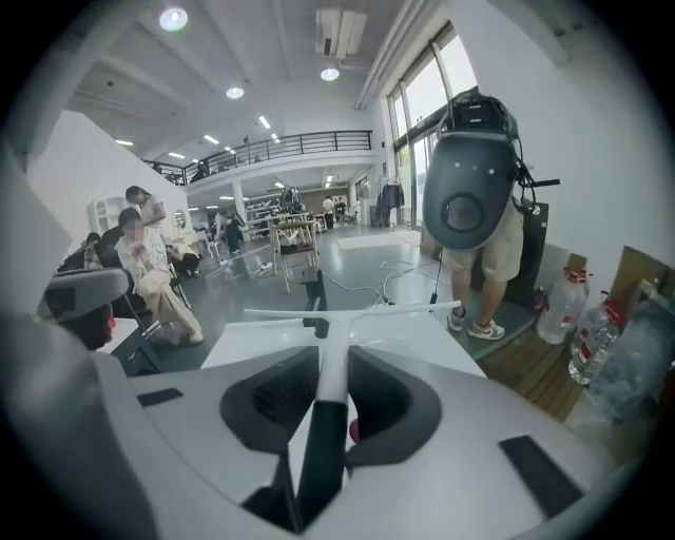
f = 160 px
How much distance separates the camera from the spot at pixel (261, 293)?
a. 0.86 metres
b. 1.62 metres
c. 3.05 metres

b

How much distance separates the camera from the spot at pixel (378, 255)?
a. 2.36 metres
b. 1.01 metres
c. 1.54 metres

a

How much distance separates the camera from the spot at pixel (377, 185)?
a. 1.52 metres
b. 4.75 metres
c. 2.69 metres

b

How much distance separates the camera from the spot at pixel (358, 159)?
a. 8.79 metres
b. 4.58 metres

b

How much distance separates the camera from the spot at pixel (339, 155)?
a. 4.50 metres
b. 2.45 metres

a

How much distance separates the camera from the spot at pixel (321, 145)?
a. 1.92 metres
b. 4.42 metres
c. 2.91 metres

b

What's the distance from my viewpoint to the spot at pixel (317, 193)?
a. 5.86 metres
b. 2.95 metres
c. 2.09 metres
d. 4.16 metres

a

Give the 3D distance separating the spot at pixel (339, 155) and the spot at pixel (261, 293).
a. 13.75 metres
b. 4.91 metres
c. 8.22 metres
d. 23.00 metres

b

